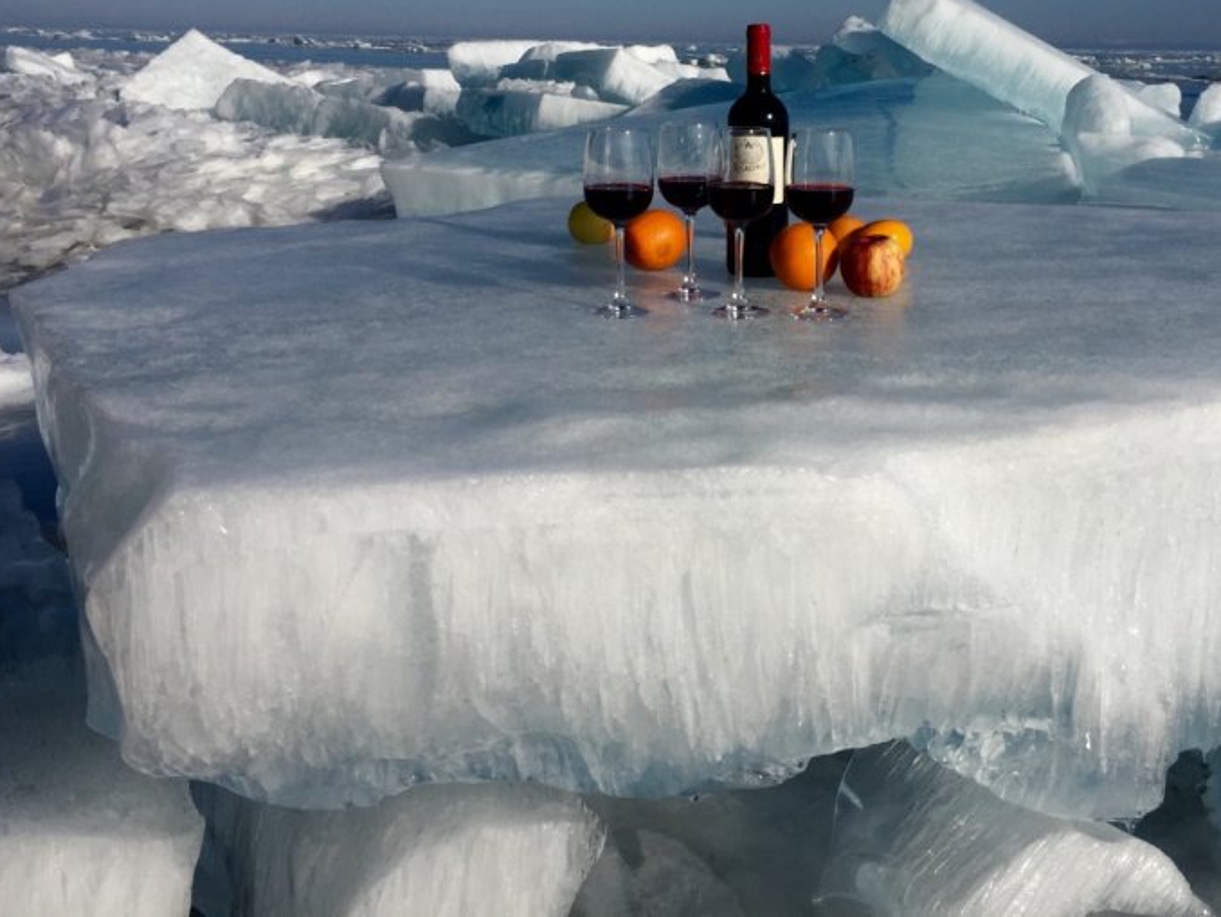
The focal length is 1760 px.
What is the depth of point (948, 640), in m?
1.516
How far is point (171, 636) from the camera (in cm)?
141.3
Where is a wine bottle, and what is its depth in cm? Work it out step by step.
Pixel: (778, 128)
Edges: (762, 26), (762, 276)
Size in pixels = 276 − 26 = 250 px
Physical size ≈ 28.8 cm
Distance = focal length × physical size ÷ size in pixels = 1760 × 28.8 ÷ 250 = 202.8 cm
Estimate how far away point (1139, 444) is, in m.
1.548
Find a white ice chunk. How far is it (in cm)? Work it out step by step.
Pixel: (982, 853)
Edges: (838, 824), (1209, 910)
Size in pixels = √((1209 − 838)² + (910 − 824)²) = 381 px
Physical size ≈ 37.7 cm
Distance = focal length × physical size ÷ size in pixels = 1760 × 37.7 ÷ 381 = 174.2 cm
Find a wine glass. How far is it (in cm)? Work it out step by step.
Pixel: (742, 200)
Edges: (735, 319), (746, 127)
Size in pixels = √((746 − 735)² + (319 − 127)²) = 192 px
Physical size ≈ 20.6 cm
Distance = focal length × physical size ÷ size in pixels = 1760 × 20.6 ÷ 192 = 188.8 cm
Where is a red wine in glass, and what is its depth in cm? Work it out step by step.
Pixel: (820, 200)
Edges: (816, 319), (822, 127)
Size in pixels = √((822 − 816)² + (319 − 127)²) = 192 px
Physical size ≈ 20.1 cm
Distance = focal length × physical size ÷ size in pixels = 1760 × 20.1 ÷ 192 = 184.2 cm
